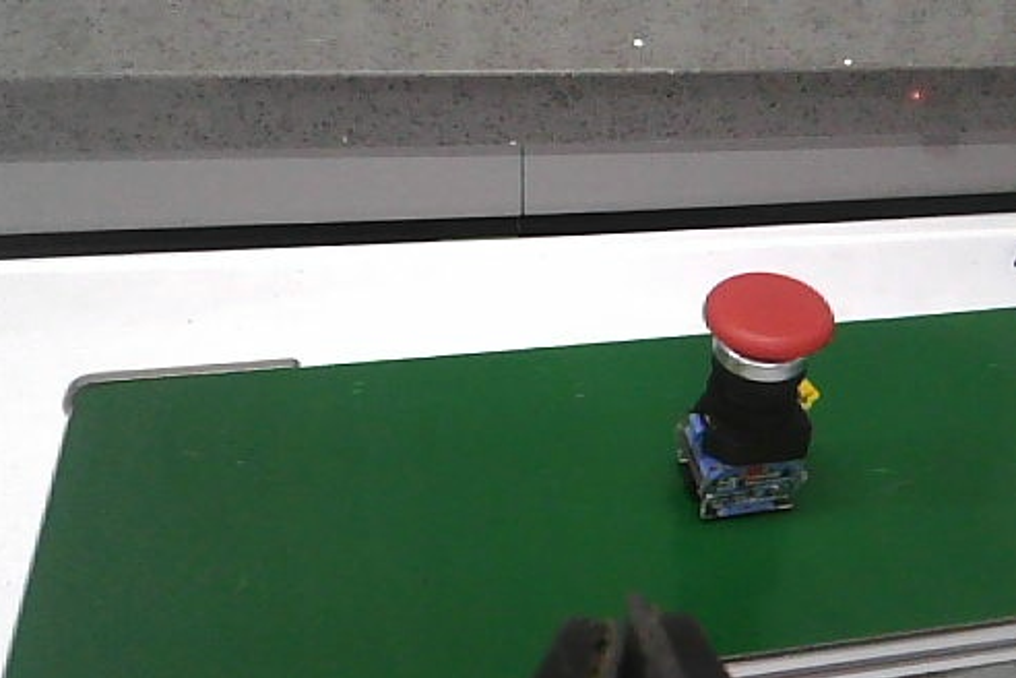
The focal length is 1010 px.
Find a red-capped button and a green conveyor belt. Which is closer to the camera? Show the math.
Red-capped button: pixel (767, 315), depth: about 28.0 cm
Green conveyor belt: pixel (343, 538), depth: about 31.9 cm
Compare the depths: 28.0 < 31.9
Answer: red-capped button
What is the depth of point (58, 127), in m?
0.480
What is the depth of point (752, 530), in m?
0.330
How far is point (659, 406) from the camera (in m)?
0.372
